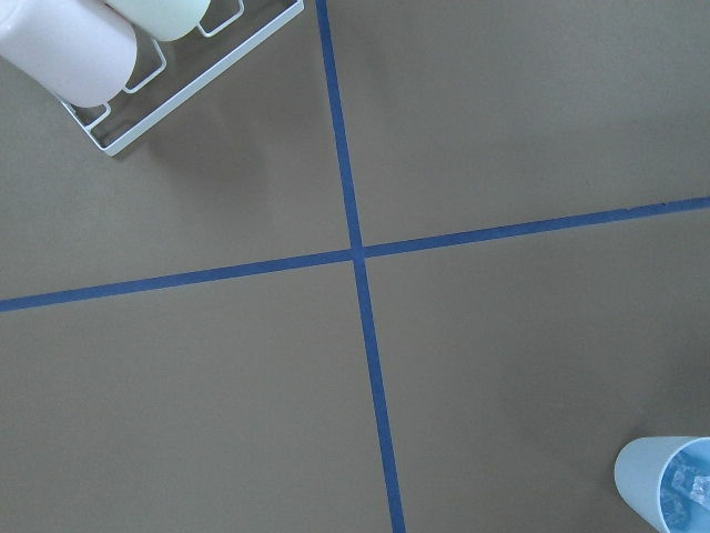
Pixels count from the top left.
| depth at the spot at pixel <507, 321> | 17 in. |
| distance from camera to the spot at pixel <386, 112> | 18 in. |
| the spot at pixel <383, 298> depth | 17 in. |
| the spot at pixel <375, 166> depth (from camera) | 18 in. |
| distance from the spot at pixel <599, 142> to the spot at pixel <375, 166> | 8 in. |
| the spot at pixel <351, 23> z-depth | 19 in. |
| the spot at pixel <599, 142> distance to camera | 18 in. |
| the spot at pixel <67, 292> depth value | 17 in. |
